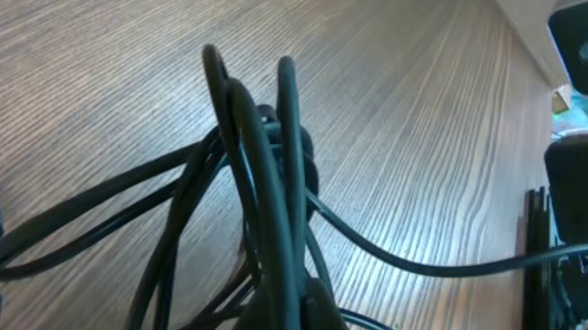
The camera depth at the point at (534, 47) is 83 cm.
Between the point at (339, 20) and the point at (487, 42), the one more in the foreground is the point at (339, 20).
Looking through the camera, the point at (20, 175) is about 20 cm away.
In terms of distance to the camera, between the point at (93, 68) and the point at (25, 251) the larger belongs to the point at (93, 68).
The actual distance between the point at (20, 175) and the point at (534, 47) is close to 89 cm.
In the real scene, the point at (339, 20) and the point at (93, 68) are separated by 25 cm, point to point.
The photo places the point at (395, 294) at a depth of 34 cm.
